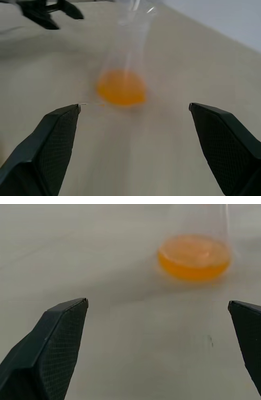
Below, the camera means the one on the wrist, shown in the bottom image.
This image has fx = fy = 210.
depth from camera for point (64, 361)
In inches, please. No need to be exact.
3 in

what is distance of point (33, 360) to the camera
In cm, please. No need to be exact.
6 cm

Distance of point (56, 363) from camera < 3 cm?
nope

